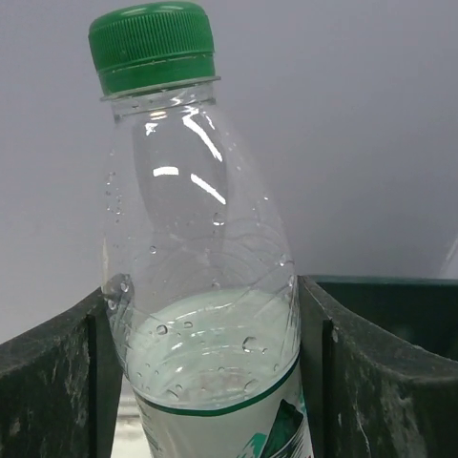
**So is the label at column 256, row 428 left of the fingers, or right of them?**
Right.

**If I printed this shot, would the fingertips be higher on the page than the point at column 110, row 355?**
Yes.

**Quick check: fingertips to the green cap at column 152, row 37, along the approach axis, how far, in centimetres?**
About 1.9 centimetres.

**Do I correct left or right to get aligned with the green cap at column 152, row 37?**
Left.

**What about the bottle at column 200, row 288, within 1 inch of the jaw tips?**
No.

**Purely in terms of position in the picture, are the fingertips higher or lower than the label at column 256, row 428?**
Higher.

